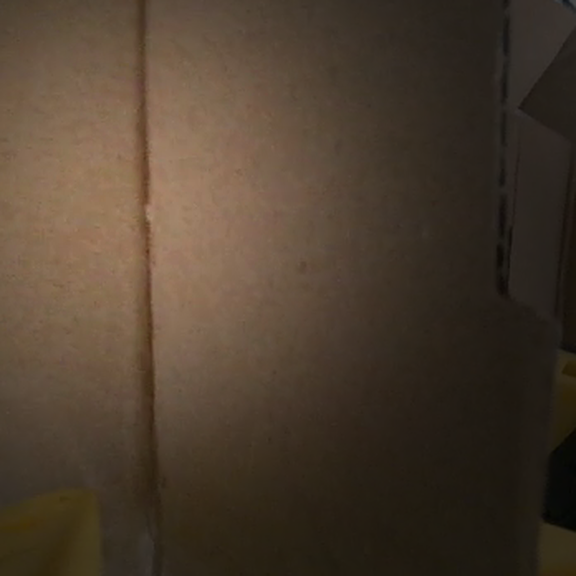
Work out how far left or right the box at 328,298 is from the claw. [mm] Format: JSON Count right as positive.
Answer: {"right_mm": 7}
